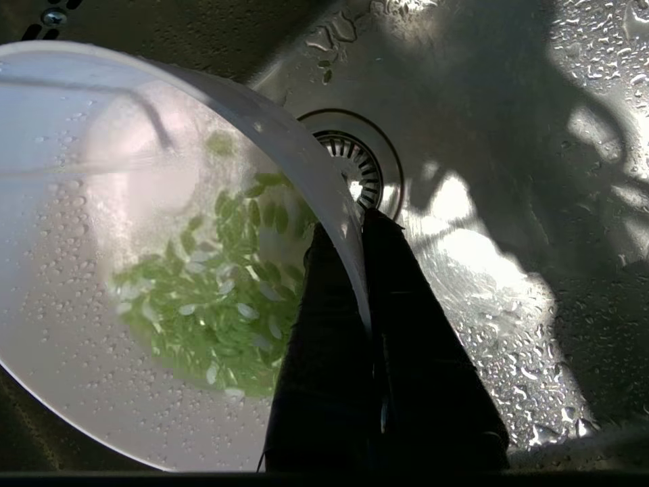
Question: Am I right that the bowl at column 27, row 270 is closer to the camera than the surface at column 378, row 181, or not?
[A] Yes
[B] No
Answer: A

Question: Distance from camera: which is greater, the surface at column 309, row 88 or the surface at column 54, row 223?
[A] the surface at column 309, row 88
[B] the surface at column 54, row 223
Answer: A

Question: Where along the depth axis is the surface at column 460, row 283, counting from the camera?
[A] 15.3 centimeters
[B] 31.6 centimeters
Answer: B

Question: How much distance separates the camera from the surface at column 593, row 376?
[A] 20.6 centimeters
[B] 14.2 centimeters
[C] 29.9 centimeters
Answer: C

